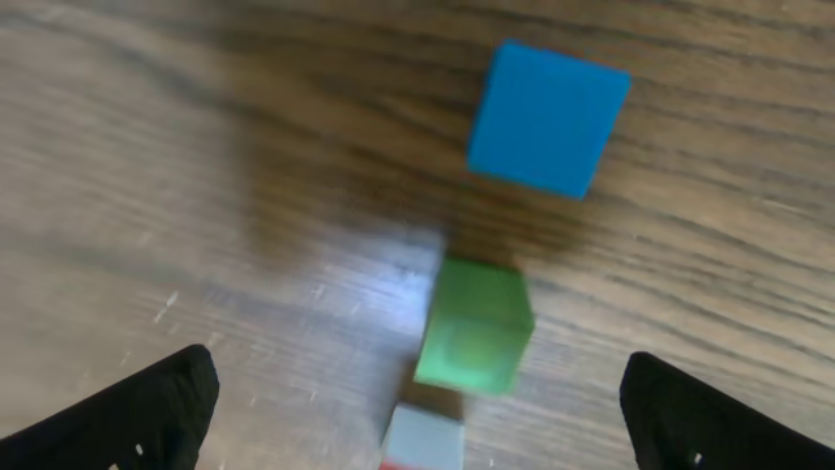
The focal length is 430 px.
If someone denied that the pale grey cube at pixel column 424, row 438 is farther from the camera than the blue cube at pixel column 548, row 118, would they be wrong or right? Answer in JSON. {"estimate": "wrong"}
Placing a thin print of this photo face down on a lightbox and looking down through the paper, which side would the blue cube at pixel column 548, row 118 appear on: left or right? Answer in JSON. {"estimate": "left"}
